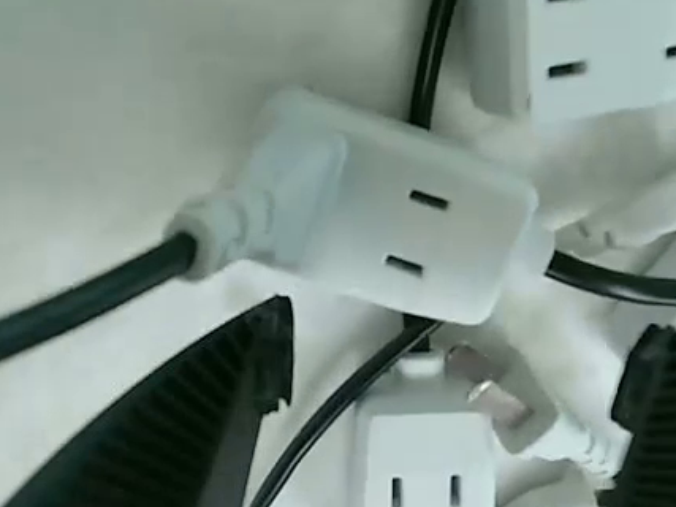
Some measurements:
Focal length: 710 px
I want the one farther from the camera, point (184, 236) or the double socket located at (425, 491). Tell me briefly.

The double socket located at (425, 491).

What is the depth value of the loose two-prong plug located at (493, 401)? No need to be exact. Tell me briefly.

About 143 millimeters.

The loose two-prong plug located at (493, 401) from the single white socket located at (407, 208), distance? No need to be exact. Tell me briefly.

About 47 millimeters, straight-line.

Find the depth of point (581, 130). No need to be exact. Tell me briefly.

Around 146 millimeters.

Give the depth of point (293, 238) relative to the camera. No need to be exact. Tell me briefly.

Approximately 119 millimeters.

Does the camera see the single white socket located at (407, 208) at a greater distance than point (41, 325)?

Yes

